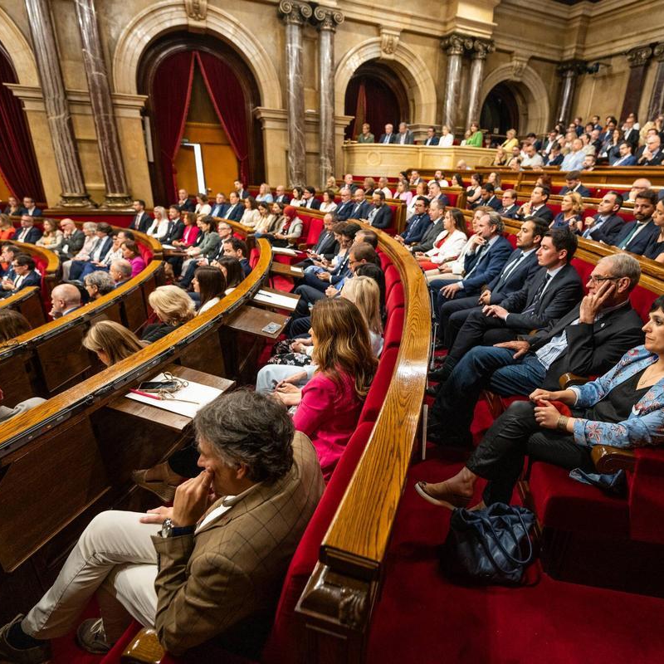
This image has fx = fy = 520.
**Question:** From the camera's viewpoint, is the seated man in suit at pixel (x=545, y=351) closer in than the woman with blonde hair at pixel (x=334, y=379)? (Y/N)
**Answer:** N

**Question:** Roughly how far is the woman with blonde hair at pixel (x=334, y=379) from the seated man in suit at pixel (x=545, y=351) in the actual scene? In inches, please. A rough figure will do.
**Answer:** roughly 43 in

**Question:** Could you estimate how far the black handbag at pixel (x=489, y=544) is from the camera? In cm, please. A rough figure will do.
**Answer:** I'd estimate 176 cm.

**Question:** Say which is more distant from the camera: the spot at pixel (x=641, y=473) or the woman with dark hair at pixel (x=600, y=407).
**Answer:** That's the woman with dark hair at pixel (x=600, y=407).

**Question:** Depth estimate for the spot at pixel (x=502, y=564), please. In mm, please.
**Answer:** Roughly 1732 mm from the viewpoint.

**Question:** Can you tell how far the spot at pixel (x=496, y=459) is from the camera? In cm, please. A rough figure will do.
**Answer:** It's 193 cm away.

